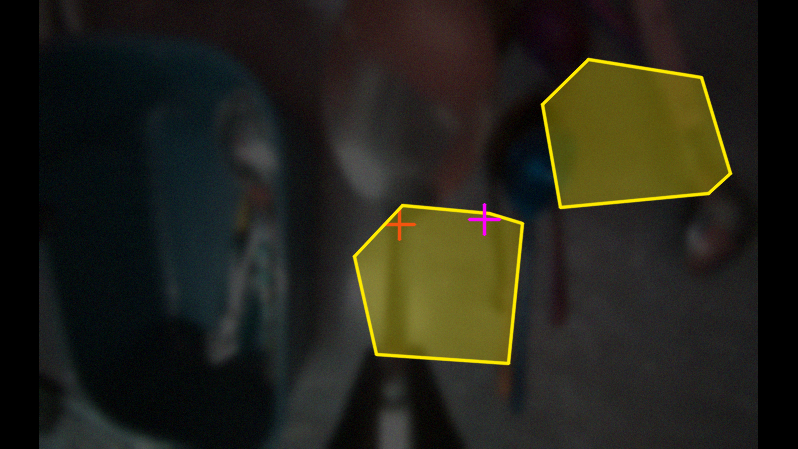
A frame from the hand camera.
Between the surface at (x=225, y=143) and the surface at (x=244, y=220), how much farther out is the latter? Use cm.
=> 3.2 centimetres
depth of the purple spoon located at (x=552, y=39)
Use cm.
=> 14.3 centimetres
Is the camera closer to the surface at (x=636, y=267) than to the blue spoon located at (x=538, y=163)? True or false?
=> false
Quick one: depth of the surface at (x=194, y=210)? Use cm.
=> 21.1 centimetres
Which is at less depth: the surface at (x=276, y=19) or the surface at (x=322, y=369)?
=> the surface at (x=276, y=19)
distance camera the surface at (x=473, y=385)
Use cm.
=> 21.2 centimetres
